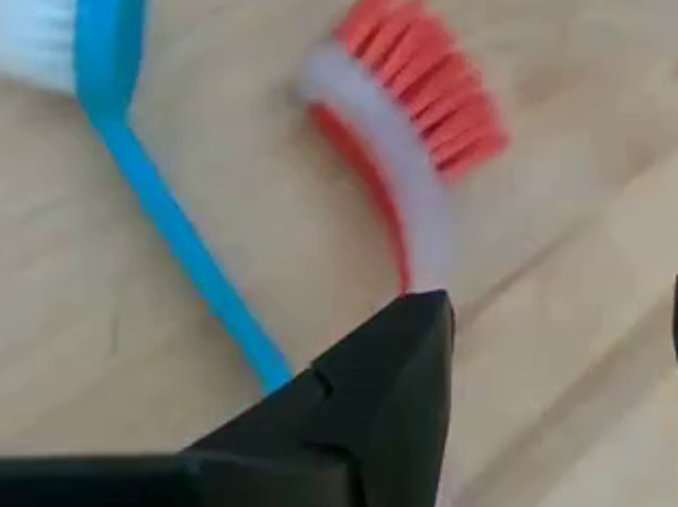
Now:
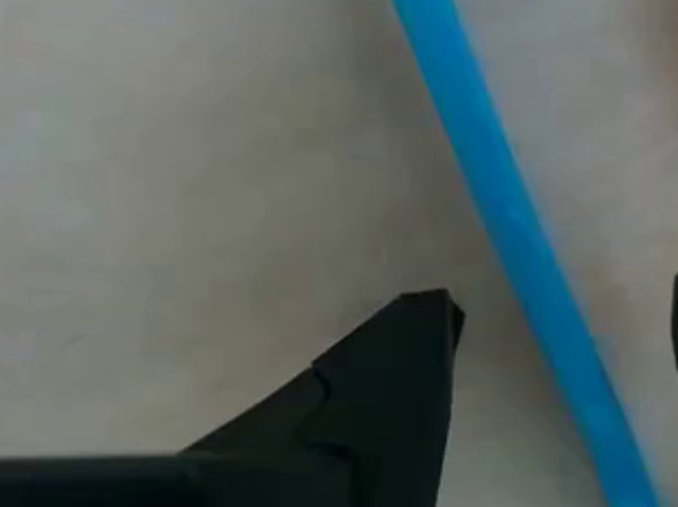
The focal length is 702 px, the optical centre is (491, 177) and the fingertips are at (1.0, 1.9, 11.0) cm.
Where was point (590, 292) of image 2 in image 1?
[261, 300]
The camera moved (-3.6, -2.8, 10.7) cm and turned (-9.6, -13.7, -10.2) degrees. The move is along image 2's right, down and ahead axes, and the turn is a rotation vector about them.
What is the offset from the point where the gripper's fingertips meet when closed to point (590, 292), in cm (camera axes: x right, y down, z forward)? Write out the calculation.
Match in image 1: (261, 300)
Lens distortion: small
Without the rotation = (261, 300) rotated by (9.6, 13.7, 10.2) degrees = (431, 153)
Disparity in x = 431 - 590 = -159 px
Pixels from centre = 431 - 491 = -60 px
Depth = (focal length × move right - pixels from centre × move ahead) / disparity = (702 × (-3.6) - (-60) × 10.7) / (-159) = (-2527.2 - (-642)) / (-159) = -1885.2 / (-159) = 11.9 cm
Right of the camera = (x - centre x) × depth / focal length = (590 - 491) × 11.9 / 702 = 1.7 cm
Down from the camera = (y - centre y) × depth / focal length = (292 - 177) × 11.9 / 702 = 1.9 cm
Offset = (right, down, depth) - fingertips = (1.7, 1.9, 11.9) - (1.0, 1.9, 11.0) = (0.7, 0.0, 0.9) cm
Between the fingers? maybe
